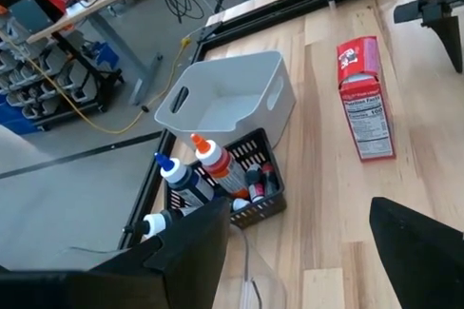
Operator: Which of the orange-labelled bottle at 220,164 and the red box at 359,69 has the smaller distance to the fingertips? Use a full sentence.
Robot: Weighing the orange-labelled bottle at 220,164 against the red box at 359,69, the one closer to the hand is the red box.
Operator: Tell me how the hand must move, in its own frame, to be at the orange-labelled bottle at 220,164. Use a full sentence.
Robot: Using the gripper's own axes, the move from the fingertips to the orange-labelled bottle at 220,164 is 7.5 cm to the left, 7.4 cm down and 24.0 cm forward.
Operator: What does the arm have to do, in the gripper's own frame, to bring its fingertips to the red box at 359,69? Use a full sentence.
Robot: The fingertips will meet the red box at 359,69 after a gripper-frame move of 6.8 cm to the right, 3.7 cm up and 19.7 cm forward.
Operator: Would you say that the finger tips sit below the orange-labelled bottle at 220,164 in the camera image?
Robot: Yes.
